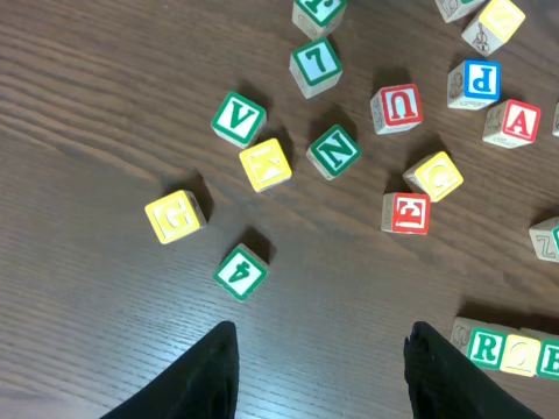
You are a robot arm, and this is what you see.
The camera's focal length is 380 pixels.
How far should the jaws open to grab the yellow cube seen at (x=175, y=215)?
3.3 cm
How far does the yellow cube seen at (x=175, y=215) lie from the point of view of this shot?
26.7 cm
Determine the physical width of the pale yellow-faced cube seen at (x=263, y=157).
3.0 cm
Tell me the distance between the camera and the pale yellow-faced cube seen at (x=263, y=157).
27.5 cm
